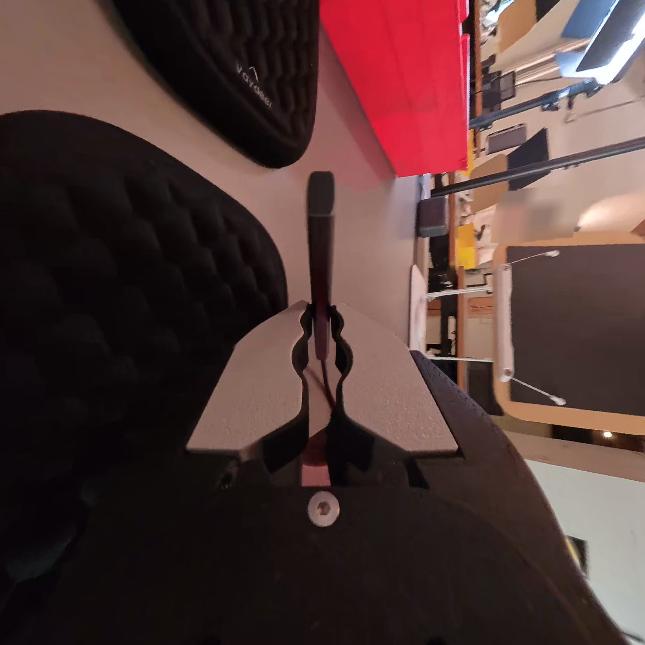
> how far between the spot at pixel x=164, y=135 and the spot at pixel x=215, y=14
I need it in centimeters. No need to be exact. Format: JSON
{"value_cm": 6}
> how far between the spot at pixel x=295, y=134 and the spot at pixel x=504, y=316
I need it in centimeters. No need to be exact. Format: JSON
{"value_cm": 48}
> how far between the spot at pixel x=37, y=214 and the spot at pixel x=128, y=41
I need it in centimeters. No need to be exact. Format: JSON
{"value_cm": 9}
